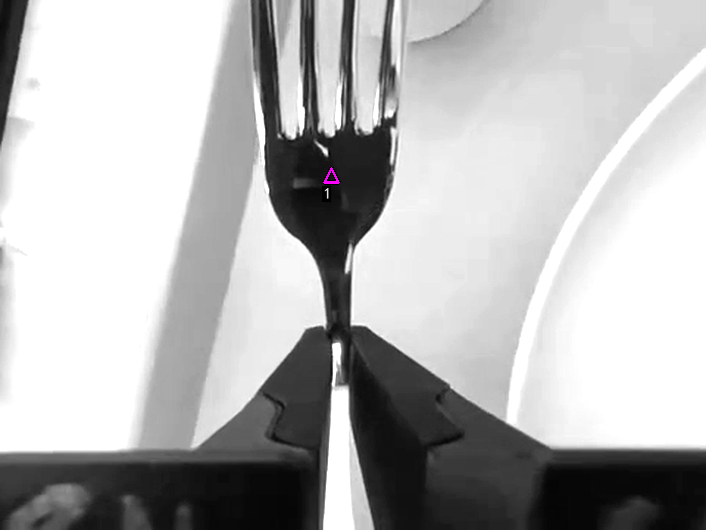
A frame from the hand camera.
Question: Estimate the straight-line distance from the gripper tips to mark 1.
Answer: Looks like 4.1 cm.

